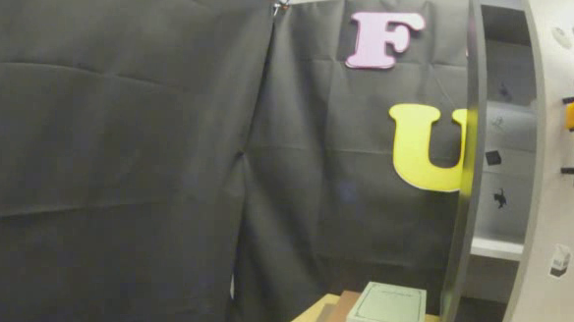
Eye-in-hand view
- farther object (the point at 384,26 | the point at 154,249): point at 384,26
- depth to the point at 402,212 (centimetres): 90.0
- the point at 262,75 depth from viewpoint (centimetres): 124.1
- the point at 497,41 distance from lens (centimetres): 70.1
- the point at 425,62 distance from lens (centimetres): 99.2
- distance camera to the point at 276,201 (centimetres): 108.0
